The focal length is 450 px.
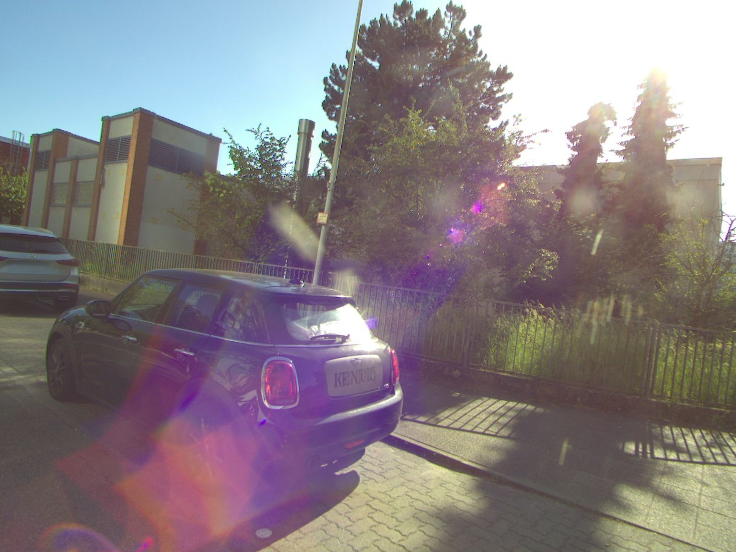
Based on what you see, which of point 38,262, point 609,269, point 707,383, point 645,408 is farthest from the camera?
point 609,269

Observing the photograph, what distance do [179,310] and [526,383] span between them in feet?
15.9

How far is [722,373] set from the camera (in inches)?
290

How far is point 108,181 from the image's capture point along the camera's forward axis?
737 inches

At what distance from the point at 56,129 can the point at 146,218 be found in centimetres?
909

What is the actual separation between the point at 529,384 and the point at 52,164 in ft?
80.4

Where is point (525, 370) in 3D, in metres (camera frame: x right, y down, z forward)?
(2.48, 1.44, 6.95)

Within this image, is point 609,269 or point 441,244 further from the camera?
point 609,269

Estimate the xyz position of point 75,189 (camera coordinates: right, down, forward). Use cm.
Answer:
(-1275, -363, 2090)

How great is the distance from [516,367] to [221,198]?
1071 cm

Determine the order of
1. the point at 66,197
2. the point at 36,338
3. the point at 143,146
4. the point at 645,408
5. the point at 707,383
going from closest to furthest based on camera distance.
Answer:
the point at 645,408 < the point at 707,383 < the point at 36,338 < the point at 143,146 < the point at 66,197

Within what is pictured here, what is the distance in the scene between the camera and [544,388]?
639 cm

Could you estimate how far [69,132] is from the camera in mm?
22949

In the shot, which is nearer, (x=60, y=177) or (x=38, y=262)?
(x=38, y=262)

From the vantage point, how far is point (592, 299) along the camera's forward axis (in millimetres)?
14140

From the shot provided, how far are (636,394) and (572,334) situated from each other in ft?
5.46

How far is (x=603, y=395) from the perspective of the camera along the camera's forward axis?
243 inches

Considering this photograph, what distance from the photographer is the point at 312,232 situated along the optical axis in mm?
16011

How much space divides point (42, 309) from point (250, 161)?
6.61 metres

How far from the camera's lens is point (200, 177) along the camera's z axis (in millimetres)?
16358

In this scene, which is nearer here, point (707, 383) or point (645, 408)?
point (645, 408)

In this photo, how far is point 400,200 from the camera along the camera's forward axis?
1197 centimetres

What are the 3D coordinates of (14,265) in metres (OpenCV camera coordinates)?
(-6.35, -0.18, 8.65)
